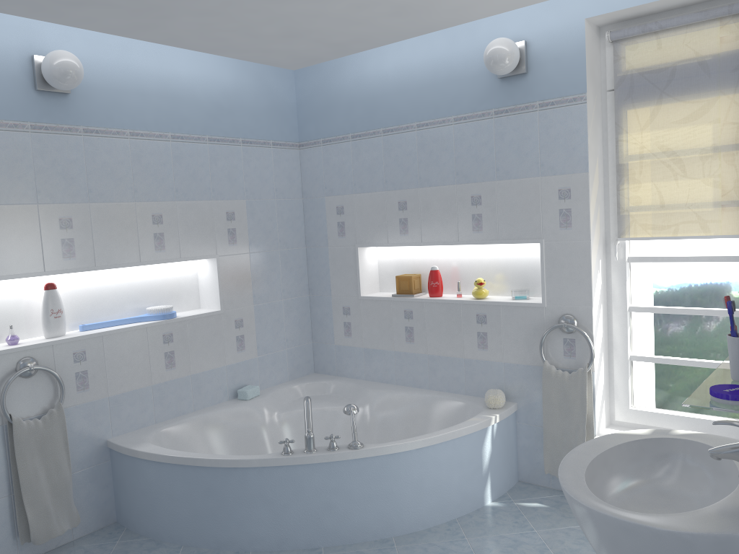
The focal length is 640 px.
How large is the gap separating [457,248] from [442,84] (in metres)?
0.96

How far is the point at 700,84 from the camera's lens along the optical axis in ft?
9.66

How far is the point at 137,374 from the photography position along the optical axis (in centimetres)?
344

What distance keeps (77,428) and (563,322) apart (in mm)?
2506

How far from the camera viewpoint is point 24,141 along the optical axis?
298 centimetres

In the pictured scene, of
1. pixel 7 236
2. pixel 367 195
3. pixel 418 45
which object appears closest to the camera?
pixel 7 236

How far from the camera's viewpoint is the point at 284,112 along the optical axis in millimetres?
4252

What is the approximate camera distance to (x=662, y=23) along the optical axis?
298 centimetres

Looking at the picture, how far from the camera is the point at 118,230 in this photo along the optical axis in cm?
335

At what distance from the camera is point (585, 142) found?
3.13 m

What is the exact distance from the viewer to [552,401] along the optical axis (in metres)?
3.32

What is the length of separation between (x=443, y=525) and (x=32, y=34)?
3046 millimetres

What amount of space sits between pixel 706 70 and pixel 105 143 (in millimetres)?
2930

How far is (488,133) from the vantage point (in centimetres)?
346

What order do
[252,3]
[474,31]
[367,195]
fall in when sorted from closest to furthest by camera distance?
[252,3] < [474,31] < [367,195]

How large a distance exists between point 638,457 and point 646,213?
5.55ft

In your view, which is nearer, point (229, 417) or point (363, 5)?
point (363, 5)

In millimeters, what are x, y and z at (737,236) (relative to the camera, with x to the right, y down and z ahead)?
(1676, -183, 2917)

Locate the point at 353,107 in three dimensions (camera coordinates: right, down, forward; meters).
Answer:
(-0.10, -1.07, 4.03)

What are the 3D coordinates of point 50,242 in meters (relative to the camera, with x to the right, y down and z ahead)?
(-1.53, -0.17, 3.08)

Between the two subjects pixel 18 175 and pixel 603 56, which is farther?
pixel 603 56

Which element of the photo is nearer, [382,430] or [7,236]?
[7,236]

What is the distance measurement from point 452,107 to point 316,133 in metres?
1.06
